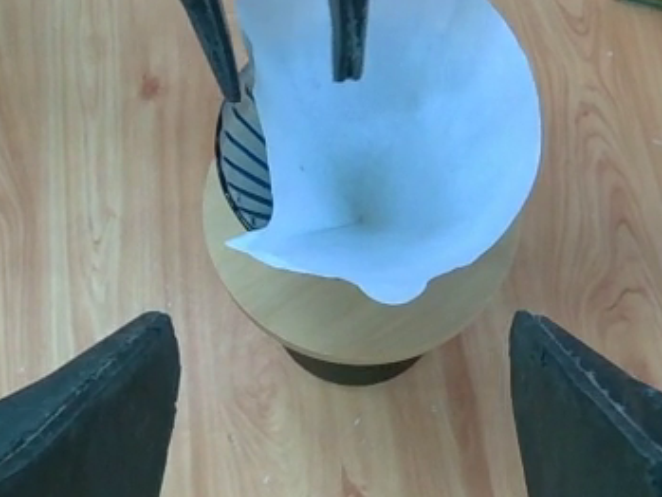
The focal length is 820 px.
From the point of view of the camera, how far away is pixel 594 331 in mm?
436

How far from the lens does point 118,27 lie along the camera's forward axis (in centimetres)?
50.6

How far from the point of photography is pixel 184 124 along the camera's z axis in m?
0.48

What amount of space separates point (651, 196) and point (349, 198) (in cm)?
23.8

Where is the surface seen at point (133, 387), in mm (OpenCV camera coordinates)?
(-29, 21, 121)

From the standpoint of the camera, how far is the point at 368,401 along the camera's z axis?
1.395ft

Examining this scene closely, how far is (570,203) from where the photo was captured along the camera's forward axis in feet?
1.51

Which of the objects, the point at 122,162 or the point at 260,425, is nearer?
the point at 260,425

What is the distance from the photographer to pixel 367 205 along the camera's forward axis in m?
0.30

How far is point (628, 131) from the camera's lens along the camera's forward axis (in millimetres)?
476

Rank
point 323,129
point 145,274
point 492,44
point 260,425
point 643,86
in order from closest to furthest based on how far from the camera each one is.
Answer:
point 492,44
point 323,129
point 260,425
point 145,274
point 643,86

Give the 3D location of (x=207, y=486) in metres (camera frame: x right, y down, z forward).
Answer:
(-0.062, 0.120, 0.412)

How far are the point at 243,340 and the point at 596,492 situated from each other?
34.9cm

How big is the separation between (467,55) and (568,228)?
0.22 meters

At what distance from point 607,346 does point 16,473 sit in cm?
39.6

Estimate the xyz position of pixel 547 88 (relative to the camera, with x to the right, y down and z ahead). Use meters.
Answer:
(0.130, -0.097, 0.487)

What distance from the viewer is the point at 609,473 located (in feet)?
0.30

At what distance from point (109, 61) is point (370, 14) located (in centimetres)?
28.0

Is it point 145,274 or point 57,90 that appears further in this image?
point 57,90

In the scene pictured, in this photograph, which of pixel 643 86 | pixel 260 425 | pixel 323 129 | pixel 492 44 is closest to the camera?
pixel 492 44

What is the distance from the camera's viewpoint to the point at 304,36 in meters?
0.26

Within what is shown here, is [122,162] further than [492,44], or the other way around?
[122,162]

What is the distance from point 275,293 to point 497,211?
95mm
